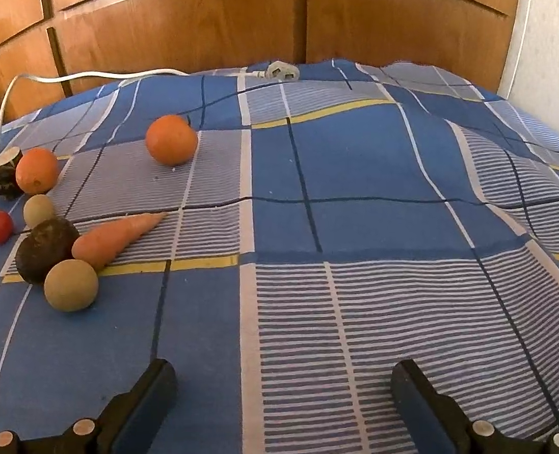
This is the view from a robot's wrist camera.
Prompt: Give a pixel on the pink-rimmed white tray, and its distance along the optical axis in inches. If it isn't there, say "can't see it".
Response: can't see it

Prompt: Tell me the distance from the viewpoint to the surface at 490,97. Use inches. Leave out the unit.
Response: 14.4

Prompt: In this picture, how far from the camera is the smaller pale ball at 38,210? Use inches. Leave out the unit. If it isn't there, say "can't see it".
Response: 6.7

Prompt: Are the camera and the surface at 486,152 more than 4.2in apart?
Response: Yep

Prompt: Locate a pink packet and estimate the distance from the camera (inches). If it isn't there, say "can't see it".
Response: can't see it

Prompt: Am I right that the surface at 299,56 is closer to the camera than the blue checked cloth at 392,185, or not? If it isn't there, say "can't see it".
Response: Nope

